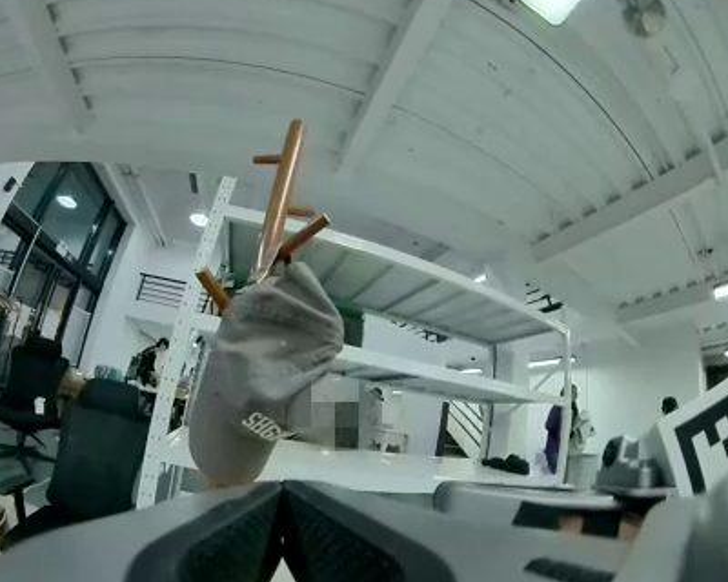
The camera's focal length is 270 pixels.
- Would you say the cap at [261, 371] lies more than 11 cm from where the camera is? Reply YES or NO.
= YES
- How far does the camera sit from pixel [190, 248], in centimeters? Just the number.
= 563.4
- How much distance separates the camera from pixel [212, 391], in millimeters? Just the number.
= 230
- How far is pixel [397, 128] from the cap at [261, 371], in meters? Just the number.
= 1.856
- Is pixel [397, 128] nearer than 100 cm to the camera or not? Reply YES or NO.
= NO
